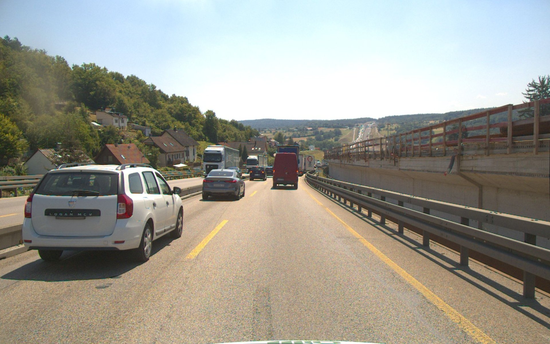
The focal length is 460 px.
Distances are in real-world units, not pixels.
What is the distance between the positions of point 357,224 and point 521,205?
29.4ft

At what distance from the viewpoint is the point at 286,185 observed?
36143 mm

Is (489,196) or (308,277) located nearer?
(308,277)

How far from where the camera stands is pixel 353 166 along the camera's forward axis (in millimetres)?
52352

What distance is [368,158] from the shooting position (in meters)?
40.6

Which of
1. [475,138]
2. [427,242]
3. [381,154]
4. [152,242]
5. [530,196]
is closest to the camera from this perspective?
[152,242]

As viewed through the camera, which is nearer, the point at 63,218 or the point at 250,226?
the point at 63,218

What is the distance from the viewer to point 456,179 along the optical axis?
22.9 meters

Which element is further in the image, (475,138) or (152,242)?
(475,138)

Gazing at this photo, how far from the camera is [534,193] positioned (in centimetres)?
1737

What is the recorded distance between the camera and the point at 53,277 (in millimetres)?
6416

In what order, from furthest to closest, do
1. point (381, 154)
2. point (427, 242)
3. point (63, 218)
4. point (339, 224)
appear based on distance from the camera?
point (381, 154), point (339, 224), point (427, 242), point (63, 218)

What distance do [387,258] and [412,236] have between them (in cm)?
315

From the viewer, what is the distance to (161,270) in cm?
689

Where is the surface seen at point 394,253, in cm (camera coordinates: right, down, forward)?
(218, 152, 875)

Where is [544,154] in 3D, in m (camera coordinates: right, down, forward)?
(8.53, -0.45, 14.89)

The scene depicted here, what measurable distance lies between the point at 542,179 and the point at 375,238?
8127 mm

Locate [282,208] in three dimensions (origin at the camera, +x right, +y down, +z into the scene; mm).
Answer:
(136, 1468, 18234)

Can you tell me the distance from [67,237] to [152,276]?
4.03 ft

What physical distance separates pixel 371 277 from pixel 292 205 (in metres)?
13.2

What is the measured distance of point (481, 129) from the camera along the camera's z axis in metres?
19.0

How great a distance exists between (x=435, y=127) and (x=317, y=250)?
17710 mm

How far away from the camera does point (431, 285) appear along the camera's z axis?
6315 mm
